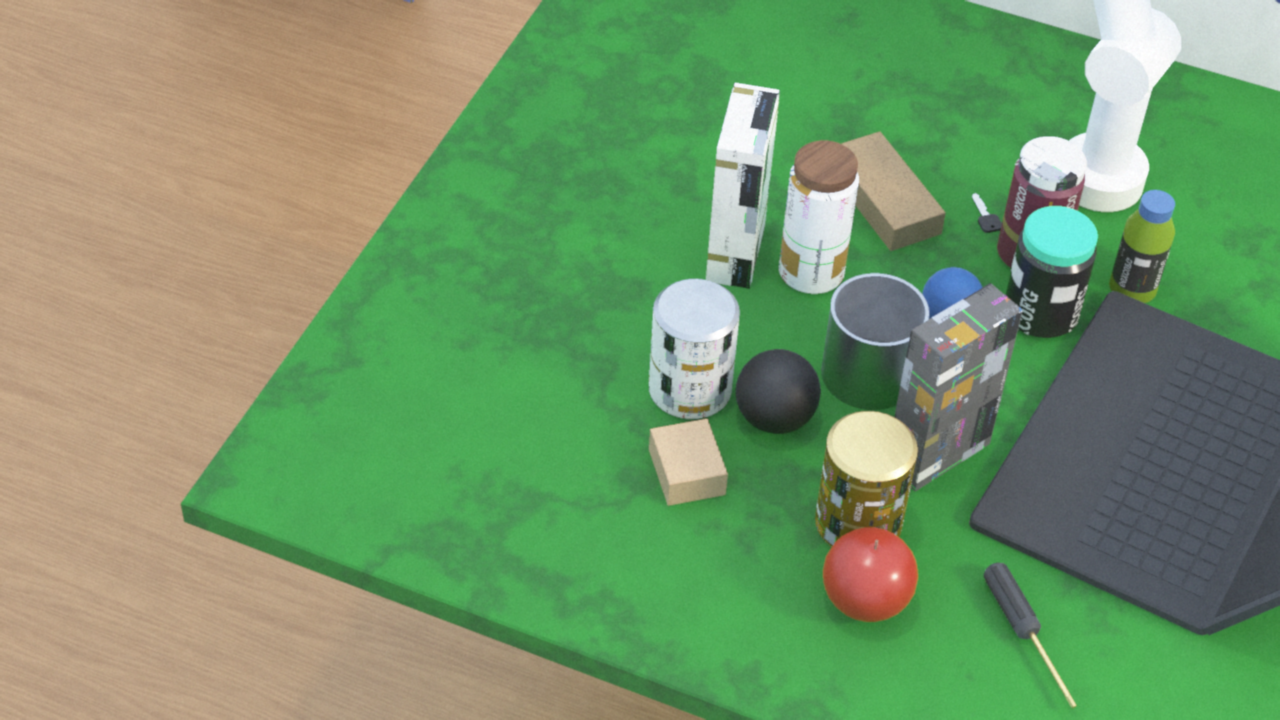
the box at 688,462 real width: 0.06 meters
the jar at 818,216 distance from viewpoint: 1.97 meters
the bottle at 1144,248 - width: 0.04 meters
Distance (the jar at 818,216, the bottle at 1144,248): 0.30 meters
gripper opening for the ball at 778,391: 0.07 meters
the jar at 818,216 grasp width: 0.06 meters
